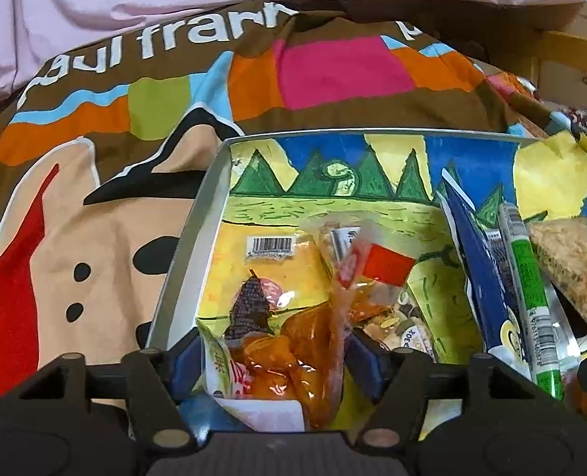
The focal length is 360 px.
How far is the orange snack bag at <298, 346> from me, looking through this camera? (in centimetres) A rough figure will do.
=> 15 centimetres
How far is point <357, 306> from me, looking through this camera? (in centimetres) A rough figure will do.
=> 15 centimetres
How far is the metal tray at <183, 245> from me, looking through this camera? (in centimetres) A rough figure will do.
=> 21 centimetres
